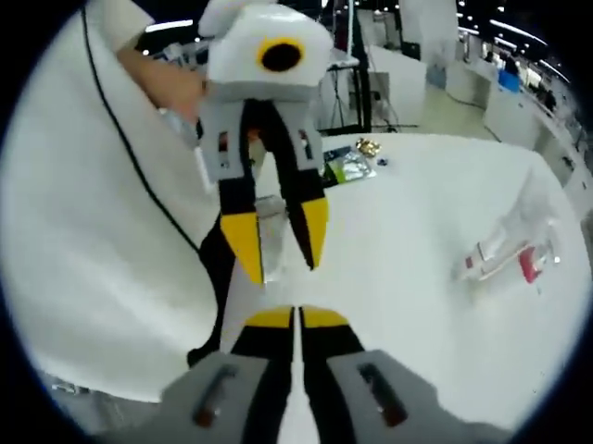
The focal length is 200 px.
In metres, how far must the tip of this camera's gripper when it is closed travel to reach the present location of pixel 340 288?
0.146

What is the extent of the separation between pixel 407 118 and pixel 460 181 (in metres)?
1.834

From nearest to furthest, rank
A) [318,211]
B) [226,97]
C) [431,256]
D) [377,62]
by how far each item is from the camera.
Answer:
[226,97] < [318,211] < [431,256] < [377,62]

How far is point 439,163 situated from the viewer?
34.8 centimetres

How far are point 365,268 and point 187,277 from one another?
9.93 inches

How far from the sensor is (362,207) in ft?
1.079

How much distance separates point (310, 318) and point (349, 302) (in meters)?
0.176

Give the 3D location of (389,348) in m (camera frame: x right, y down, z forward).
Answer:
(0.120, 0.168, 0.192)

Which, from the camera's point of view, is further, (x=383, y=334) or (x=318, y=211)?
(x=383, y=334)

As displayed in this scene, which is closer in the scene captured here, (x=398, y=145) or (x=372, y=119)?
(x=398, y=145)

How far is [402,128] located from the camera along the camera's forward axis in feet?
5.509

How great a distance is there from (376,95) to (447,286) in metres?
2.116

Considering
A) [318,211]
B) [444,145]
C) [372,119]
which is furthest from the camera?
[372,119]

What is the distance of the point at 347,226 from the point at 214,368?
29.1 centimetres

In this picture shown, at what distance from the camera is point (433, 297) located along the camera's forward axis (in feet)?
0.696

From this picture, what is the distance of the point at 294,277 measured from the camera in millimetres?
284

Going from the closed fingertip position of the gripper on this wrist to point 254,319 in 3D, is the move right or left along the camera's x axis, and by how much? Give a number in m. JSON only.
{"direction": "left", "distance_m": 0.035}

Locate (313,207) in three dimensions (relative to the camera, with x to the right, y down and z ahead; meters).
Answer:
(0.012, -0.009, 0.139)

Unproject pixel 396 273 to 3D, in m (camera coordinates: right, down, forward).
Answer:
(0.144, 0.078, 0.250)

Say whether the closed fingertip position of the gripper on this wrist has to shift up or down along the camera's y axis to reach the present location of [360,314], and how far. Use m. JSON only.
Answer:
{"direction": "down", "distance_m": 0.073}

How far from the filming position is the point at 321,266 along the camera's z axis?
0.931ft

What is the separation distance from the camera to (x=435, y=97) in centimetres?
209.2

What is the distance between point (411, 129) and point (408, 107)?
0.248 m

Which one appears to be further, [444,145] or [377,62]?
[377,62]

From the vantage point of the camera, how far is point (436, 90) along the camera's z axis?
2.281 meters

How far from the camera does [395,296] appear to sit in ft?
0.759

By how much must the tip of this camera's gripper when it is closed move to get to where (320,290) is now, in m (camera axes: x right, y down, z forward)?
(0.021, 0.046, 0.135)
